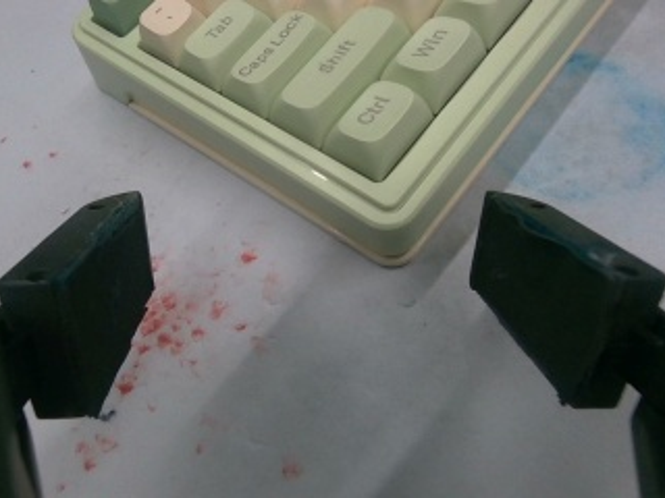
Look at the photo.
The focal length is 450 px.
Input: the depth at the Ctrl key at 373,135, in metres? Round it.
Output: That's 0.10 m.
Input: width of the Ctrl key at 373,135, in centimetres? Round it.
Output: 2 cm wide.
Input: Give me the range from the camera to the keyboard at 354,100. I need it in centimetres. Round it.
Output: Depth: 11 cm.
